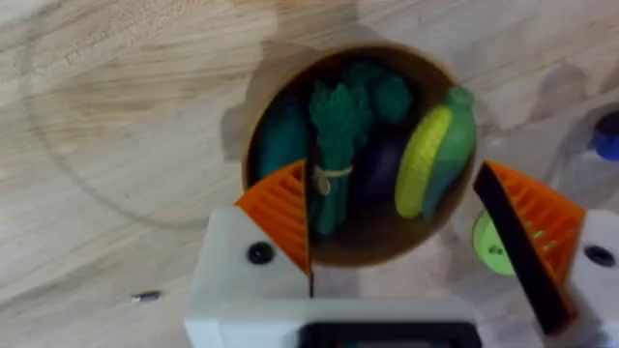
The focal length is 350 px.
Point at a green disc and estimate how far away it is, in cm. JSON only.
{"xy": [488, 246], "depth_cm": 32.7}
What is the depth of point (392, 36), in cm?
28.8
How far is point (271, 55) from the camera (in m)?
0.279
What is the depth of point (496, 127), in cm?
31.9
